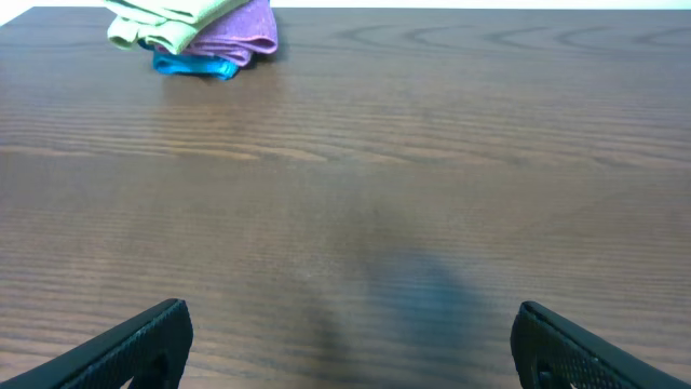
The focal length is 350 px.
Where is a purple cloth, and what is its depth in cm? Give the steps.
Position in the image: (241, 34)
Endpoints: (200, 55), (274, 20)
Apparent size = sqrt((274 - 200)^2 + (55 - 20)^2) = 82 px
Real size: about 9.2 cm
Distance = focal length * real size / apparent size = 350 * 9.2 / 82 = 39.3 cm
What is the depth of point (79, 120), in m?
0.360
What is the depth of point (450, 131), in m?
0.343
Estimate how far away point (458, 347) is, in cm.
20.8
